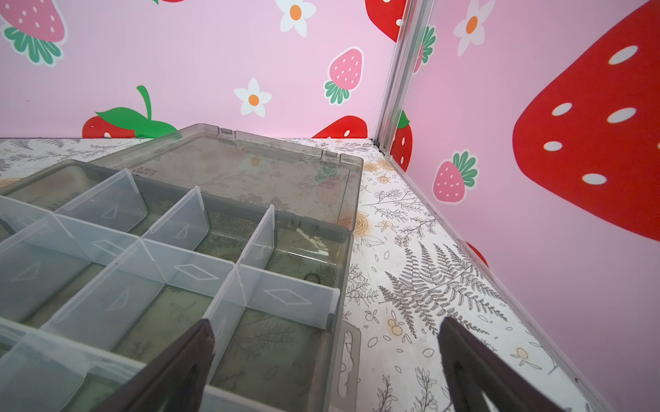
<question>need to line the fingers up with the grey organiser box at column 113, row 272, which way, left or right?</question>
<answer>left</answer>
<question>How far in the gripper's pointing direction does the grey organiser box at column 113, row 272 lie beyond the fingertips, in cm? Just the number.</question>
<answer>5.0</answer>
